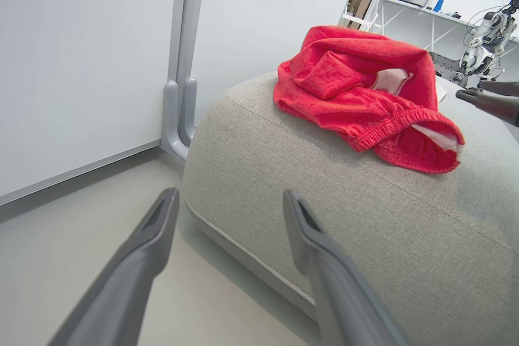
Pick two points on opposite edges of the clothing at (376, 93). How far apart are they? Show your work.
Real size ≈ 12.8 cm
Edges: (356, 150), (395, 41)
Apparent size = √((395 - 356)² + (150 - 41)²) = 116 px
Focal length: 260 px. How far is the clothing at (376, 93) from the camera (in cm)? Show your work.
Distance = focal length × real size / apparent size = 260 × 12.8 / 116 = 28.7 cm
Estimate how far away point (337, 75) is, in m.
0.30
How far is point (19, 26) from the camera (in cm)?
34.8
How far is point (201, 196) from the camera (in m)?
0.45
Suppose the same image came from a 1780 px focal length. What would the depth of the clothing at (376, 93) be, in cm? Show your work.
Distance = focal length × real size / apparent size = 1780 × 12.8 / 116 = 196.4 cm
